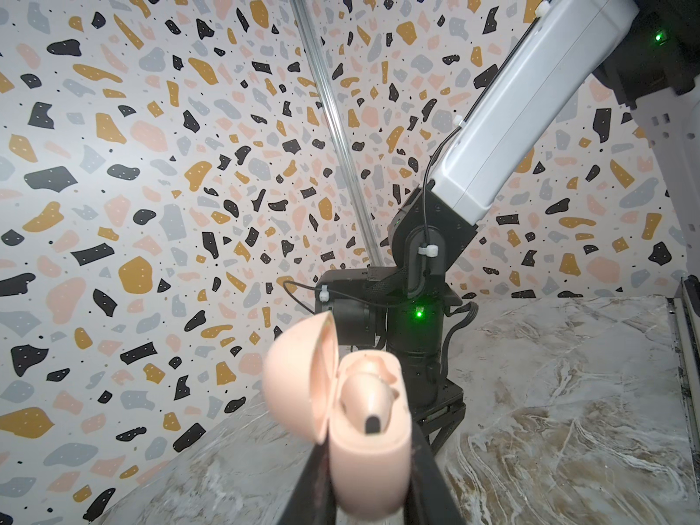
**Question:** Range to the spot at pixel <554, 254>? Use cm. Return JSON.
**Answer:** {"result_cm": 67.5}

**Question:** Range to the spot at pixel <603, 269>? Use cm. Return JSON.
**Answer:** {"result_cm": 61.7}

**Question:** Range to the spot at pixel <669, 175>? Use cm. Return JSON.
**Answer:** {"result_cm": 26.2}

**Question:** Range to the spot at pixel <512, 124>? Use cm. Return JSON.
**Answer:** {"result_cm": 23.2}

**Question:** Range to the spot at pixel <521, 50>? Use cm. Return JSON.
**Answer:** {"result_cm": 22.7}

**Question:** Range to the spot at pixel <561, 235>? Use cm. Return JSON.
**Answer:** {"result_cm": 65.6}

